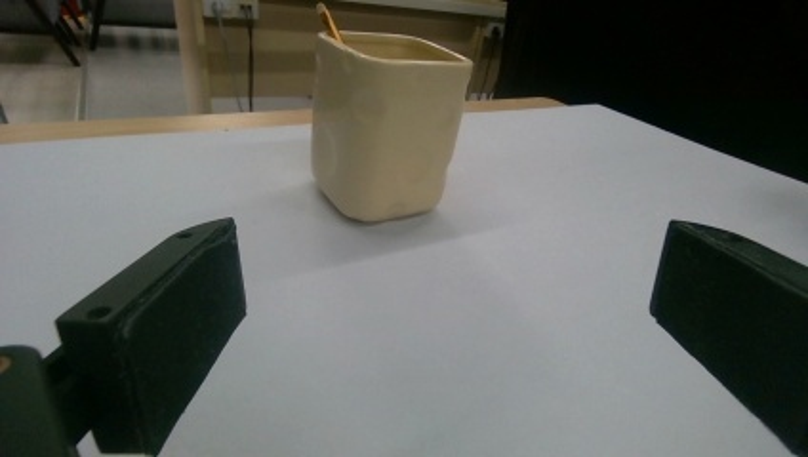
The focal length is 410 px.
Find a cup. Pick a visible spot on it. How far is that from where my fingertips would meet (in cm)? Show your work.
Where the fingertips would meet: at (441, 252), depth ≈ 11.2 cm
Cup: at (389, 124), depth ≈ 24.3 cm
Ahead = object depth − fingertip depth = 24.3 − 11.2 = 13.1 cm
Right of the fingertips ≈ -1.8 cm
Down from the fingertips ≈ -6.7 cm
Straight-line distance = √(ahead² + right² + down²) = √(13.1² + (-1.8)² + (-6.7)²) = 14.8 cm
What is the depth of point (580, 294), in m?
0.259
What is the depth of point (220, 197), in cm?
29.1
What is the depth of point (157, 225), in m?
0.255
